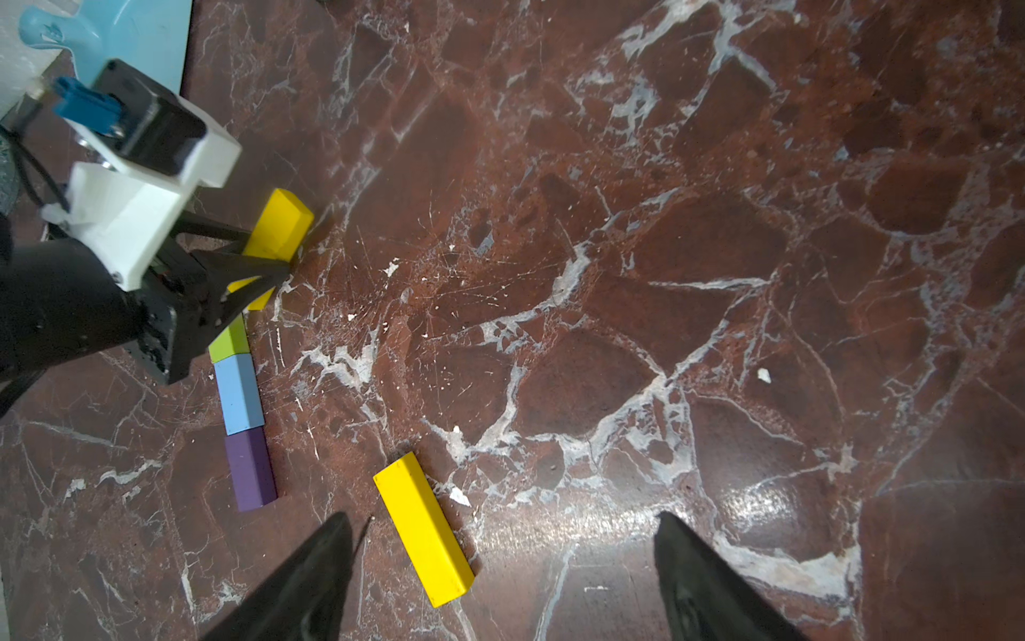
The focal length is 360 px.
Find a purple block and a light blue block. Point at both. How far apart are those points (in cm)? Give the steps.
Purple block: pixel (243, 444), depth ≈ 30.3 cm
Light blue block: pixel (236, 375), depth ≈ 30.6 cm
Offset across the image ≈ 5.4 cm
Depth offset = 30.6 - 30.3 = 0.3 cm
Straight-line distance = sqrt(offset across the image^2 + depth offset^2) = sqrt(5.4^2 + 0.3^2) = 5.4 cm
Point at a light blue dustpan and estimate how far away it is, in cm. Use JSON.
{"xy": [136, 32], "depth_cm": 37.1}
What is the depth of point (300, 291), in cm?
30.1
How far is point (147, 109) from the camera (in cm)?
15.9
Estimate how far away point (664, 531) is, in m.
0.091
